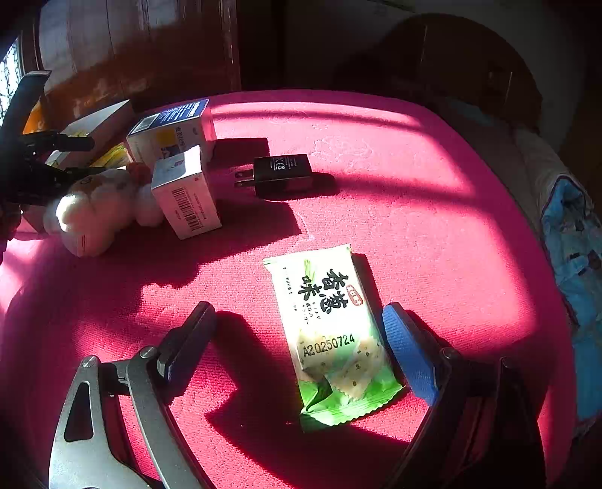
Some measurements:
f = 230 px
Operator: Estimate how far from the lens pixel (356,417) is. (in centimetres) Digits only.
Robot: 8.3
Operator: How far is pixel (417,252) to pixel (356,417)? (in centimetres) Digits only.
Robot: 10.8
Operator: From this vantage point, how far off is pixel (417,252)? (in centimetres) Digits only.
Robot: 14.1
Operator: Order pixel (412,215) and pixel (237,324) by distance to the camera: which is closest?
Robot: pixel (237,324)
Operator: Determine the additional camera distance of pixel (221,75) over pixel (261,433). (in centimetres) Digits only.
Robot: 22.5
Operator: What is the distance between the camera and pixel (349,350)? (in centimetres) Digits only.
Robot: 9.6
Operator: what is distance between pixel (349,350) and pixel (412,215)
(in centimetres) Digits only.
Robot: 11.5
